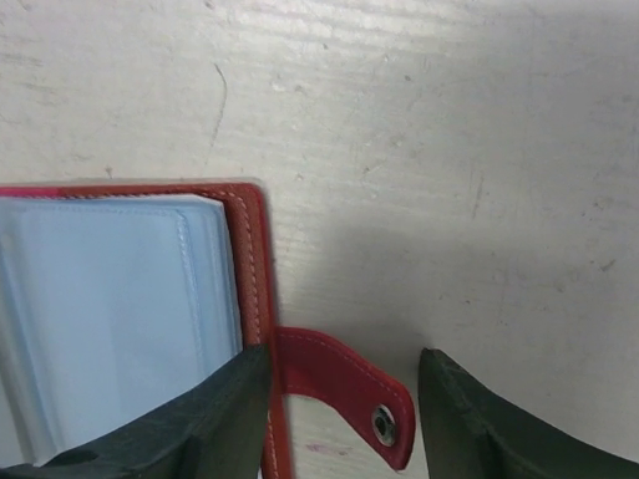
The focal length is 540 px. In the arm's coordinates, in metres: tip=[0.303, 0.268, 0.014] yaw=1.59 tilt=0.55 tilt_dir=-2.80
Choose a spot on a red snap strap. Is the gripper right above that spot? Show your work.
Red snap strap: at (354, 392)
Going straight down, the gripper lands at: (342, 358)
Error right in the image: about 0.005 m
Error up in the image: about -0.002 m
Image right, in the arm's axes = (cos(yaw), sin(yaw)) = (cos(1.59), sin(1.59)) = (-0.019, 1.000)
Image up, in the arm's axes = (-sin(yaw), cos(yaw)) = (-1.000, -0.019)
Move = error right * image right + error up * image up = 0.005 * (-0.019, 1.000) + (-0.002) * (-1.000, -0.019) = (0.002, 0.005) m
Goal = tip + move = (0.303, 0.268) + (0.002, 0.005) = (0.305, 0.273) m
Distance to move = sqrt(0.002^2 + 0.005^2) = 0.005 m
Lined up (within 0.02 m)? 0.005 < 0.02, so yes
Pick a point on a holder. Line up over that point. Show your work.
Holder: at (255, 268)
Going straight down, the gripper lands at: (342, 358)
Error right in the image: about -0.025 m
Error up in the image: about 0.024 m
Image right, in the arm's axes = (cos(yaw), sin(yaw)) = (cos(1.59), sin(1.59)) = (-0.019, 1.000)
Image up, in the arm's axes = (-sin(yaw), cos(yaw)) = (-1.000, -0.019)
Move = error right * image right + error up * image up = -0.025 * (-0.019, 1.000) + 0.024 * (-1.000, -0.019) = (-0.024, -0.025) m
Goal = tip + move = (0.303, 0.268) + (-0.024, -0.025) = (0.279, 0.243) m
Distance to move = sqrt((-0.024)^2 + (-0.025)^2) = 0.035 m
Lined up before the move (within 0.02 m)? 0.035 >= 0.02, so no
